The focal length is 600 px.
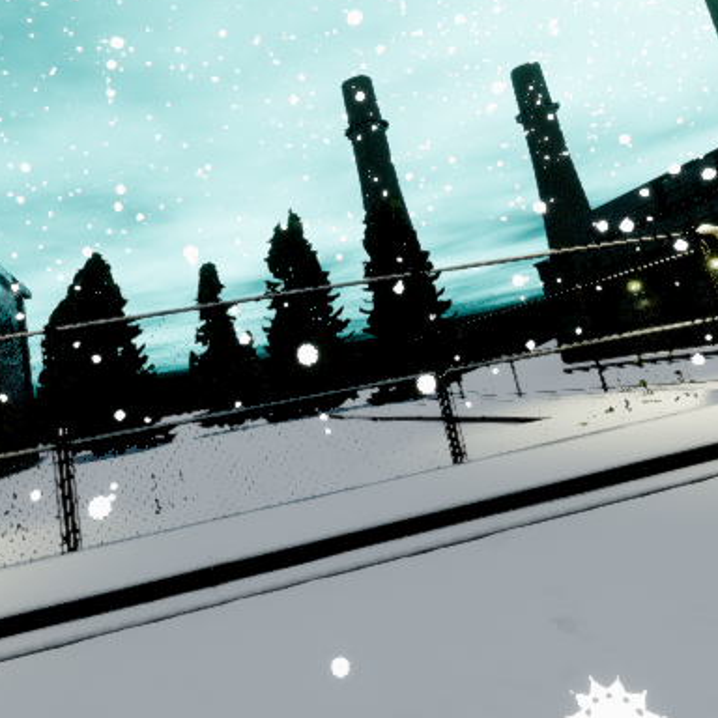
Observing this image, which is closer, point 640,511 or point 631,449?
point 640,511

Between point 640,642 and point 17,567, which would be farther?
point 17,567

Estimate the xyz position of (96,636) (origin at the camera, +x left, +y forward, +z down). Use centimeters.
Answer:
(233, 539, 238)

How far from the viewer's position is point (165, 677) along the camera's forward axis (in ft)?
14.3

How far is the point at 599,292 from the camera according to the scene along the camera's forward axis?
41814 millimetres

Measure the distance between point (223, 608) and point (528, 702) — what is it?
3.04m

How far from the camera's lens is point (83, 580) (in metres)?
6.31

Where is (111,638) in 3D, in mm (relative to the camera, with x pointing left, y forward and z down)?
(2158, 5307, 2350)

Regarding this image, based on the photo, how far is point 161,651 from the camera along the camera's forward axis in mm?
4856

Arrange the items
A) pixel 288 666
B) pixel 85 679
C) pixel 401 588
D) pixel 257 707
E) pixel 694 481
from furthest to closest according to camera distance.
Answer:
pixel 694 481 → pixel 401 588 → pixel 85 679 → pixel 288 666 → pixel 257 707

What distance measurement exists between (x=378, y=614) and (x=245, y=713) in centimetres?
143

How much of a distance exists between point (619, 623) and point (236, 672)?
246 cm

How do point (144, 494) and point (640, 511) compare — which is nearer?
point (640, 511)

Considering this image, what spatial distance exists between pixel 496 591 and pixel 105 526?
677 cm

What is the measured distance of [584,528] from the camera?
6.28m

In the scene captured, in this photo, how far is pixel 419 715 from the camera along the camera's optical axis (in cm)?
347

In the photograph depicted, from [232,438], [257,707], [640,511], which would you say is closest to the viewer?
[257,707]

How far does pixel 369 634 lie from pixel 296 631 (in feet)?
2.03

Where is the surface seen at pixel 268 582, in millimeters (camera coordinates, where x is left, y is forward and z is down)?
(900, 5927, 2046)

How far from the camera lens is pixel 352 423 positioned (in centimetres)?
2543

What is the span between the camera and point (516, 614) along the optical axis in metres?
4.56

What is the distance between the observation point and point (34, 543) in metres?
9.10

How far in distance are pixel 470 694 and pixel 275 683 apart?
4.01ft
